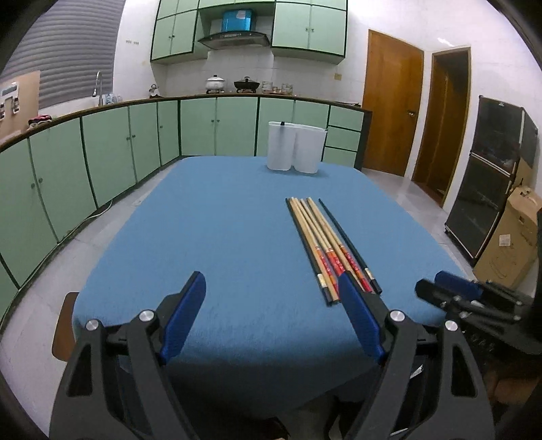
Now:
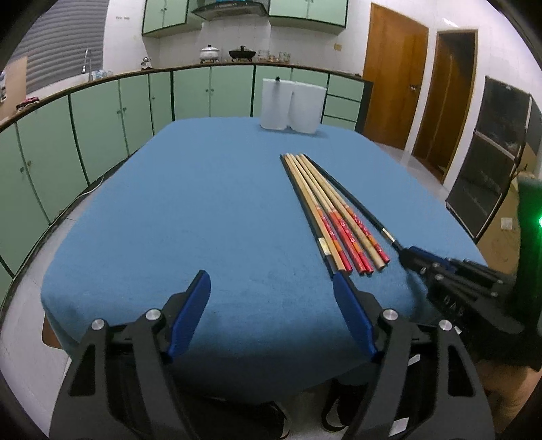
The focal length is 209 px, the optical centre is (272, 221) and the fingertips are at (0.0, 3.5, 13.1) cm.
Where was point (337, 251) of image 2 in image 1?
[332, 284]
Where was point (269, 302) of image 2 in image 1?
[271, 323]
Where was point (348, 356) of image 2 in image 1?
[347, 368]
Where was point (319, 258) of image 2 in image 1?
[317, 290]
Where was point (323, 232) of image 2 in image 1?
[321, 269]
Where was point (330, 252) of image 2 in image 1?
[326, 285]
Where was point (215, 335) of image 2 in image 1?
[220, 348]
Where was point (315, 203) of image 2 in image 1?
[316, 245]
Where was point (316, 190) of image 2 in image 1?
[316, 232]
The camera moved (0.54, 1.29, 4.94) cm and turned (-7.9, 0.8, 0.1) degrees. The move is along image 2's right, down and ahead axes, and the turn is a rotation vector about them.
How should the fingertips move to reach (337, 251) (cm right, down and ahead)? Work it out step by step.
In image 1: (332, 284)
Lens distortion: too large to triangulate
Depth by eye ≈ 17.9 cm
Right of the camera ≈ 5.9 cm
Down from the camera ≈ 2.6 cm
Offset = (right, down, depth) - fingertips = (5.9, 2.6, 17.9) - (0.0, 3.5, 13.1) = (5.9, -0.9, 4.8) cm
Between the fingers? no
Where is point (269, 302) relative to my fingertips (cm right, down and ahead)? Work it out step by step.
In image 1: (271, 323)
Lens distortion: too large to triangulate
Depth by eye ≈ 14.3 cm
Right of the camera ≈ -0.2 cm
Down from the camera ≈ 5.8 cm
Offset = (right, down, depth) - fingertips = (-0.2, 5.8, 14.3) - (0.0, 3.5, 13.1) = (-0.2, 2.3, 1.2) cm
Between the fingers? no
